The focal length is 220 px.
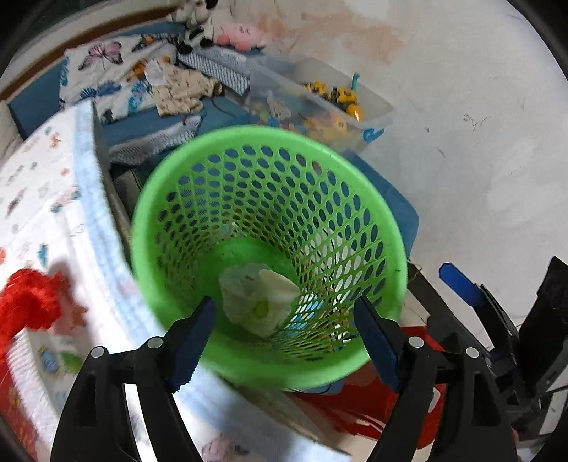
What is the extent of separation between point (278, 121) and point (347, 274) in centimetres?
53.2

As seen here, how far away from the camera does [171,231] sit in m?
0.21

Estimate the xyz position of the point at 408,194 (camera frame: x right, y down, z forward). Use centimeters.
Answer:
(47.9, -17.9, 72.7)

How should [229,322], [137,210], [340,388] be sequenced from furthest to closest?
[340,388] > [229,322] > [137,210]

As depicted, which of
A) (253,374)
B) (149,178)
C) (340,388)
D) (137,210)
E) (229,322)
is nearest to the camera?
(253,374)

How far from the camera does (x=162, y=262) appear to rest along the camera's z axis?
0.17 m

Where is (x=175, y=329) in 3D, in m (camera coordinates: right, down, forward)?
(-0.047, 0.038, 0.081)

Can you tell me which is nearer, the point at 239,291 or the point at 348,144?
the point at 239,291

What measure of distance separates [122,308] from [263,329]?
0.821 ft

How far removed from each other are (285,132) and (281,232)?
0.19 metres

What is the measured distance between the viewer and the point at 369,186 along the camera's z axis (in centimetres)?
25.2

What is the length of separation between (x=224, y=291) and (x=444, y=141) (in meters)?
0.76

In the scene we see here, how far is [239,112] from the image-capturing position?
0.73m

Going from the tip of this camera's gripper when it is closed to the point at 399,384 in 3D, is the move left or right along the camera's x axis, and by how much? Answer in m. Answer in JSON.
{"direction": "right", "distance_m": 0.042}

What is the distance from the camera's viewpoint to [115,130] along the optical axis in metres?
0.57

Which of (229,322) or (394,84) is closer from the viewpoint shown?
(229,322)

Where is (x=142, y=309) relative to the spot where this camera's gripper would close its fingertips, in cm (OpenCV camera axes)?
(-10.4, 1.6, 0.3)

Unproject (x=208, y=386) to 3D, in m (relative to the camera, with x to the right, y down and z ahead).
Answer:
(-0.053, 0.102, 0.123)

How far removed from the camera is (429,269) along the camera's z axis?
828 mm

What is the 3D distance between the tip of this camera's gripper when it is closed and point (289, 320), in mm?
251

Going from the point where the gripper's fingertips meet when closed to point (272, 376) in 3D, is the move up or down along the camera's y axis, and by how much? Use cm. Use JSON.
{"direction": "down", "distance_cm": 5.7}

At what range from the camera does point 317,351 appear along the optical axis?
0.19m

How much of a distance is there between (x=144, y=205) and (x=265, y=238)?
0.28 metres

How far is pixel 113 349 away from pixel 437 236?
970 mm

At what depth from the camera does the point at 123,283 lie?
0.449ft

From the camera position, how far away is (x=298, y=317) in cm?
35.4
